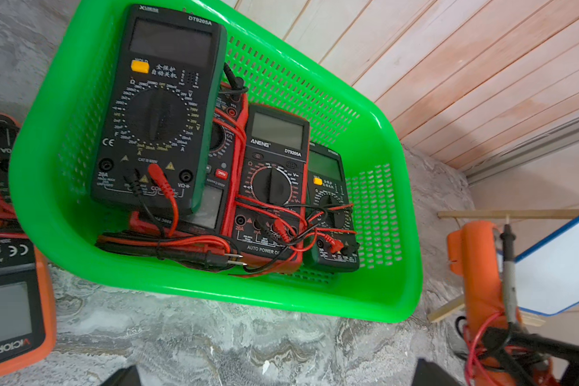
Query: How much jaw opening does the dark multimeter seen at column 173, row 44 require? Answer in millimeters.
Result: My estimate is 75 mm.
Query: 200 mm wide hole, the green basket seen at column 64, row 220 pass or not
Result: No
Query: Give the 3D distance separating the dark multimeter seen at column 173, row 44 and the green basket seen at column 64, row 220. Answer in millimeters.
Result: roughly 161 mm
